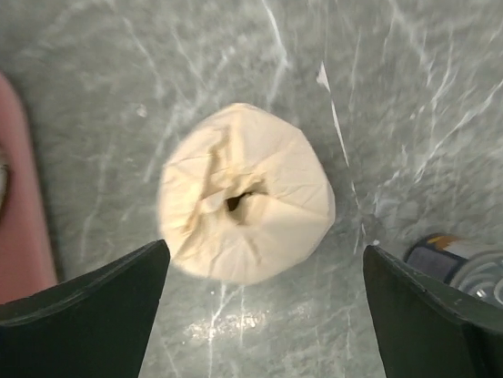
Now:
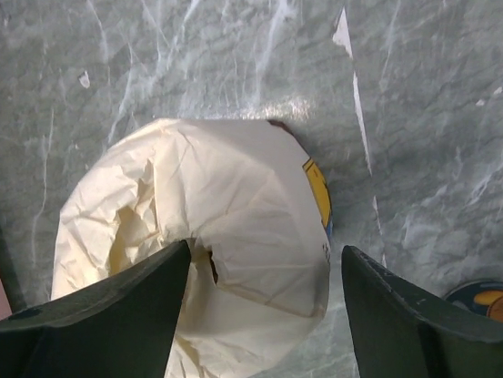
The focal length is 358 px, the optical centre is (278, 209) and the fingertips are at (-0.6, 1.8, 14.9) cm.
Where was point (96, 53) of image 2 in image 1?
[151, 92]
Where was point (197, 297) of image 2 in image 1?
[258, 209]
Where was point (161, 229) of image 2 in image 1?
[233, 164]
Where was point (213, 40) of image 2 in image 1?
[237, 82]
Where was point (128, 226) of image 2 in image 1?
[214, 160]
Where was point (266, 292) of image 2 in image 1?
[300, 200]
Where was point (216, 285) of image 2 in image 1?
[270, 199]
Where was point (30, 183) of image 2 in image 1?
[88, 190]
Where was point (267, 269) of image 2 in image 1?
[301, 187]
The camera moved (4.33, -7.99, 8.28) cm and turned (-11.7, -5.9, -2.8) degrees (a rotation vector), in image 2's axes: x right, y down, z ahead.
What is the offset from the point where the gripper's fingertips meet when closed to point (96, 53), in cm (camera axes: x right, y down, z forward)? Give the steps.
Same point in image 1: (151, 92)
Lens distortion: small
With the camera's turn undone = (151, 92) rotated by (11.7, 5.9, 2.8) degrees = (189, 4)
Disparity in x = 189 - 96 = 93 px
Pixels from centre = 189 - 278 = -89 px
Depth = (focal length * move right - pixels from centre * move ahead) / disparity = (358 * 4.33 - (-89) * 8.28) / 93 = (1550.14 - (-736.92)) / 93 = 2287.06 / 93 = 24.6 cm
Right of the camera ≈ -12.6 cm
Down from the camera ≈ -10.9 cm
From the fingertips = (right, down, depth) - fingertips = (-12.6, -10.9, 24.6) - (-0.6, 1.8, 14.9) = (-12.0, -12.7, 9.7) cm
Between the fingers? no
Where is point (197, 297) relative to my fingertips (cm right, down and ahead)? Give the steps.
Same point in image 1: (258, 209)
Lens distortion: small
With the camera's turn undone = (258, 209) rotated by (11.7, 5.9, 2.8) degrees = (297, 135)
Disparity in y = 135 - 297 = -162 px
Pixels from centre = 135 - 209 = -74 px
Depth = (focal length * move down - pixels from centre * move ahead) / disparity = (358 * (-7.99) - (-74) * 8.28) / (-162) = (-2860.42 - (-612.72)) / (-162) = -2247.7 / (-162) = 13.9 cm
Right of the camera = (x - centre x) * depth / focal length = (197 - 278) * 13.9 / 358 = -3.1 cm
Down from the camera = (y - centre y) * depth / focal length = (297 - 209) * 13.9 / 358 = 3.4 cm
From the fingertips = (right, down, depth) - fingertips = (-3.1, 3.4, 13.9) - (-0.6, 1.8, 14.9) = (-2.5, 1.6, -1.0) cm
Between the fingers? maybe
